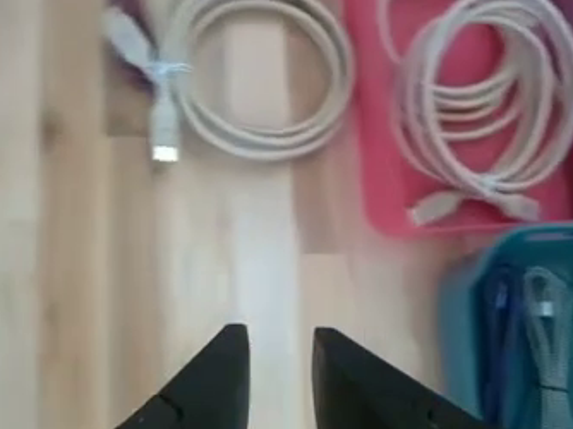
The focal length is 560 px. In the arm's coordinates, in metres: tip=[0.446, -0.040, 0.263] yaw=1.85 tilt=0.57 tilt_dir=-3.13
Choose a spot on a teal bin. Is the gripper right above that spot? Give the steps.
Teal bin: at (572, 354)
Going straight down, the gripper lands at: (176, 356)
Gap right in the picture ~ 0.289 m
Gap up in the picture ~ 0.003 m
Picture right, in the arm's axes = (cos(yaw), sin(yaw)) = (cos(1.85), sin(1.85)) = (-0.276, 0.961)
Picture up, in the arm's axes = (-sin(yaw), cos(yaw)) = (-0.961, -0.276)
Move = gap right * picture right + gap up * picture up = 0.289 * (-0.276, 0.961) + 0.003 * (-0.961, -0.276) = (-0.083, 0.277) m
Target = tip + move = (0.446, -0.040) + (-0.083, 0.277) = (0.363, 0.237) m
Distance to move = sqrt((-0.083)**2 + 0.277**2) = 0.289 m
Lined up (within 0.02 m)? 0.289 >= 0.02, so no
